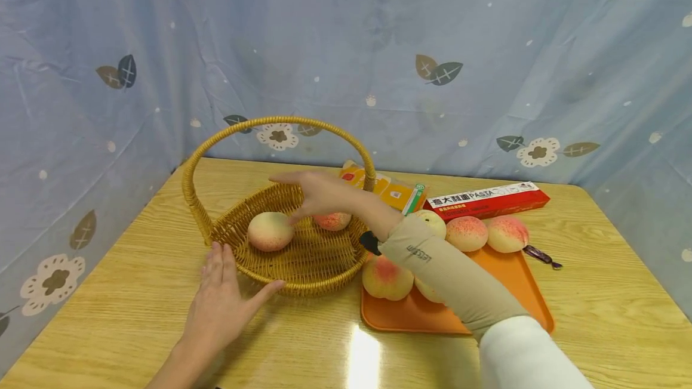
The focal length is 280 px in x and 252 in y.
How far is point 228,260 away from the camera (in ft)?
1.301

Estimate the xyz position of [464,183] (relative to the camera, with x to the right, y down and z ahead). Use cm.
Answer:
(28.9, -3.1, 67.0)

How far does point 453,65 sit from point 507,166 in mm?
328

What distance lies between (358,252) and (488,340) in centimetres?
28.0

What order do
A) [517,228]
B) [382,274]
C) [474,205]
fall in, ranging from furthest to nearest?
1. [474,205]
2. [517,228]
3. [382,274]

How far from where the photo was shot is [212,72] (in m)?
0.561

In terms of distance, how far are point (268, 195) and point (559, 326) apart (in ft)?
1.798

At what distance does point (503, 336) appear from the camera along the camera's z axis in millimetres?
243

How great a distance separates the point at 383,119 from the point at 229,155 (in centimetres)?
39.4

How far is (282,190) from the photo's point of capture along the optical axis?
1.791 ft

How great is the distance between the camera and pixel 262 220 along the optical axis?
0.463 meters

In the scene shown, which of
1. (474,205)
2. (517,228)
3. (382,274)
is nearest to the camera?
(382,274)

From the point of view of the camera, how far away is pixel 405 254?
0.305 meters

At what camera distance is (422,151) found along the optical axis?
0.662 m

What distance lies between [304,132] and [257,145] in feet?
0.394

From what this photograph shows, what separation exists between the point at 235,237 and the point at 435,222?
0.359m

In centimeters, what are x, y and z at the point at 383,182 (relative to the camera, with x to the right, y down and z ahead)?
(8.4, -2.9, 61.5)

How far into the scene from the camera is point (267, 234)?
45.7 cm

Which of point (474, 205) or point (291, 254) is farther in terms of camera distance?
point (474, 205)

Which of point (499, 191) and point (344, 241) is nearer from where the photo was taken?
point (344, 241)

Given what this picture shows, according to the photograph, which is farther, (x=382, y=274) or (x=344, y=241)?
(x=344, y=241)

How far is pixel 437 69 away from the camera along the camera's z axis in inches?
20.20

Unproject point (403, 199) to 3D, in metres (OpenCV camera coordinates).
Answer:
(0.119, 0.012, 0.571)
